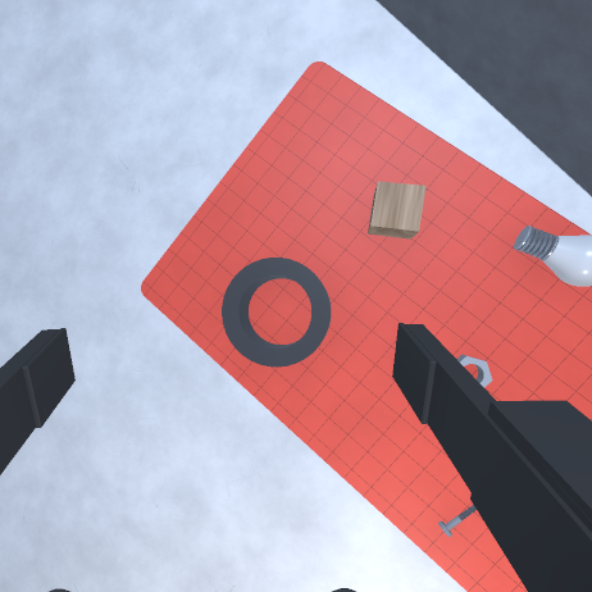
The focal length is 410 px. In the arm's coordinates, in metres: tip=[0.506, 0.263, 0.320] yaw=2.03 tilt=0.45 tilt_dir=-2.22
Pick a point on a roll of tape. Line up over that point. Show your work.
Roll of tape: pixel (241, 318)
Spot straight below the gripper: (307, 322)
Gap right in the picture: about -0.068 m
Gap up in the picture: about 0.006 m
Picture right, in the arm's axes = (cos(yaw), sin(yaw)) = (cos(2.03), sin(2.03)) = (-0.443, 0.896)
Picture up, in the arm's axes = (-sin(yaw), cos(yaw)) = (-0.896, -0.443)
Move = gap right * picture right + gap up * picture up = -0.068 * (-0.443, 0.896) + 0.006 * (-0.896, -0.443) = (0.025, -0.064) m
New position = tip + move = (0.506, 0.263) + (0.025, -0.064) = (0.531, 0.199) m
Length of the move = sqrt(0.025^2 + (-0.064)^2) = 0.069 m
Lined up before the move (within 0.02 m)? 0.069 >= 0.02, so no
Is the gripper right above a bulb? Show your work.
Bulb: pixel (570, 255)
Spot straight below the gripper: (307, 322)
Gap right in the picture: about 0.239 m
Gap up in the picture: about 0.060 m
Picture right, in the arm's axes = (cos(yaw), sin(yaw)) = (cos(2.03), sin(2.03)) = (-0.443, 0.896)
Picture up, in the arm's axes = (-sin(yaw), cos(yaw)) = (-0.896, -0.443)
Move = gap right * picture right + gap up * picture up = 0.239 * (-0.443, 0.896) + 0.060 * (-0.896, -0.443) = (-0.160, 0.188) m
New position = tip + move = (0.506, 0.263) + (-0.160, 0.188) = (0.346, 0.451) m
Length of the move = sqrt((-0.160)^2 + 0.188^2) = 0.247 m
Lined up (within 0.02 m)? 0.247 >= 0.02, so no
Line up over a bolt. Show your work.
Bolt: pixel (456, 520)
Spot straight below the gripper: (307, 322)
Gap right in the picture: about 0.143 m
Gap up in the picture: about -0.197 m
Picture right, in the arm's axes = (cos(yaw), sin(yaw)) = (cos(2.03), sin(2.03)) = (-0.443, 0.896)
Picture up, in the arm's axes = (-sin(yaw), cos(yaw)) = (-0.896, -0.443)
Move = gap right * picture right + gap up * picture up = 0.143 * (-0.443, 0.896) + (-0.197) * (-0.896, -0.443) = (0.113, 0.215) m
New position = tip + move = (0.506, 0.263) + (0.113, 0.215) = (0.619, 0.478) m
Length of the move = sqrt(0.113^2 + 0.215^2) = 0.243 m
Lined up before the move (within 0.02 m)? 0.243 >= 0.02, so no
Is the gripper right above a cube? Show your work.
Cube: pixel (396, 209)
Spot straight below the gripper: (307, 322)
Gap right in the picture: about 0.092 m
Gap up in the picture: about 0.112 m
Picture right, in the arm's axes = (cos(yaw), sin(yaw)) = (cos(2.03), sin(2.03)) = (-0.443, 0.896)
Picture up, in the arm's axes = (-sin(yaw), cos(yaw)) = (-0.896, -0.443)
Move = gap right * picture right + gap up * picture up = 0.092 * (-0.443, 0.896) + 0.112 * (-0.896, -0.443) = (-0.141, 0.033) m
New position = tip + move = (0.506, 0.263) + (-0.141, 0.033) = (0.365, 0.296) m
Length of the move = sqrt((-0.141)^2 + 0.033^2) = 0.145 m
Lined up (within 0.02 m)? 0.145 >= 0.02, so no
